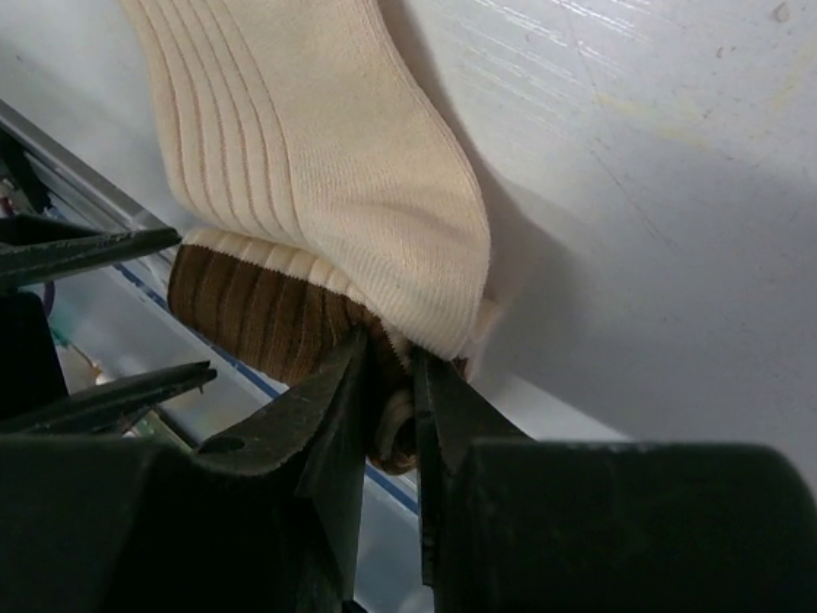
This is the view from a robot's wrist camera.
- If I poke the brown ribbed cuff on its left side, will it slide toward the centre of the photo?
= yes
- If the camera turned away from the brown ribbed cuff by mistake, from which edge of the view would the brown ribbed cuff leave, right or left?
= left
